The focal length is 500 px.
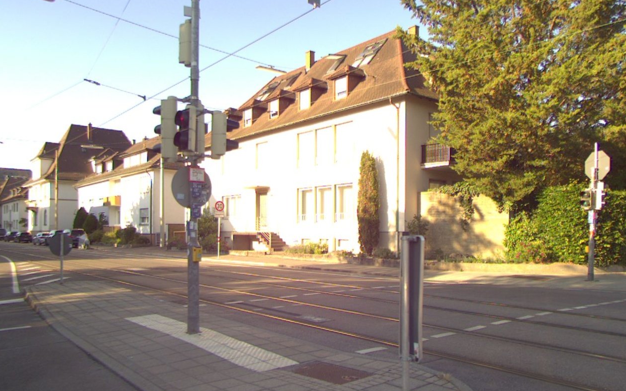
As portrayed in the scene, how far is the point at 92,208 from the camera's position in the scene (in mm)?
57352

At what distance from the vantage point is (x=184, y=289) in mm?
11857

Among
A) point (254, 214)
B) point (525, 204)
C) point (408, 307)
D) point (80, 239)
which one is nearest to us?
point (408, 307)

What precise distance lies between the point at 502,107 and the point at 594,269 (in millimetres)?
5818

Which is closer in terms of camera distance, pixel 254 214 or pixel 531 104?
pixel 531 104

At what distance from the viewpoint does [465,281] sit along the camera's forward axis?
49.8 feet

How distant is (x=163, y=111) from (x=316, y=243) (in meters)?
20.0

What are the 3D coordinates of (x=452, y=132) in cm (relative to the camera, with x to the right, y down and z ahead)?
(561, -243, 2074)

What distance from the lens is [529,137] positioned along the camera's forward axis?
21.4 m

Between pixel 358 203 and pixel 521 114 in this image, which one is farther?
pixel 358 203

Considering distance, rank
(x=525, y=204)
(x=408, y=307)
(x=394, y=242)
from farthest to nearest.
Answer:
(x=394, y=242) > (x=525, y=204) > (x=408, y=307)

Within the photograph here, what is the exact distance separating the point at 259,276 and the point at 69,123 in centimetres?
7025

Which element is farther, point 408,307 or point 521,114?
point 521,114

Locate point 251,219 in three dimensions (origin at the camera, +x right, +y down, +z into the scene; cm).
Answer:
(-406, 150, 3233)

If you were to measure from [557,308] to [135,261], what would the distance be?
60.3ft

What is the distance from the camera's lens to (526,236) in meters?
19.6

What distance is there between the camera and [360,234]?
2364cm

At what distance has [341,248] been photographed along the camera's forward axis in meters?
24.9

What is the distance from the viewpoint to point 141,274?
52.0 ft

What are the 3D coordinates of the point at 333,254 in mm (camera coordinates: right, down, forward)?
(949, 2710, 23695)

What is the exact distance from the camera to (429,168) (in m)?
24.3

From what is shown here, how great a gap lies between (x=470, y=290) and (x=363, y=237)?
11.2 meters

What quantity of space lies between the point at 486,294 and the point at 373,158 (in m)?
13.0
